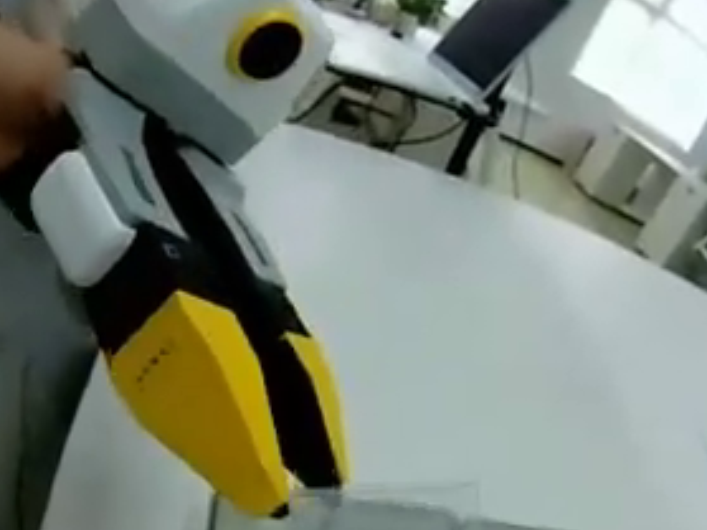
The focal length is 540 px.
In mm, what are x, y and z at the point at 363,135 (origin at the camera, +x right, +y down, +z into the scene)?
(50, -726, 2938)

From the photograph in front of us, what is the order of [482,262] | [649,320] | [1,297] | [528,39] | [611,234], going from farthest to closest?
[611,234] > [528,39] > [649,320] > [482,262] > [1,297]

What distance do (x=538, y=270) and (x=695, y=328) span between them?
0.339m

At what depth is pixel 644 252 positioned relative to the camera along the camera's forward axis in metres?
3.501

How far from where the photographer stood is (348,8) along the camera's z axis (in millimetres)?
3032

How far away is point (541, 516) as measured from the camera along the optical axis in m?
0.304

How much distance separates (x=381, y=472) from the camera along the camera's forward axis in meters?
0.296

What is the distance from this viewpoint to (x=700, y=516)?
14.09 inches

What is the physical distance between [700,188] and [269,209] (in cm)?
357.3

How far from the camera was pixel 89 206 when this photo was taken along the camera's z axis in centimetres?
10.6

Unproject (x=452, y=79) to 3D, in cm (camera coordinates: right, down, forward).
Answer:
(17.0, -34.1, 92.3)

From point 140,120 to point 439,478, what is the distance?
26.1 cm

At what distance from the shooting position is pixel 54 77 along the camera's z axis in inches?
5.60

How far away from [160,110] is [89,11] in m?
0.043

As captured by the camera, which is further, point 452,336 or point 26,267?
point 452,336

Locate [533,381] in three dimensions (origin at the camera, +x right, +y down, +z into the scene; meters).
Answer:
(0.153, 0.095, 0.430)

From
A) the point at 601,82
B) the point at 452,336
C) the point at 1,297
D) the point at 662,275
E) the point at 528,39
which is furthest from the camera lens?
the point at 601,82

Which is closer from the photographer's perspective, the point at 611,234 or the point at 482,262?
the point at 482,262

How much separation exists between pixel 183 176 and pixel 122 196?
6.4 cm

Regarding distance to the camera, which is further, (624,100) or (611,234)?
(624,100)

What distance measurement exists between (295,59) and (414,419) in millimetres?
250

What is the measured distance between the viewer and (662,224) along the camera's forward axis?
133.48 inches

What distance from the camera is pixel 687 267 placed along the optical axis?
3228 mm
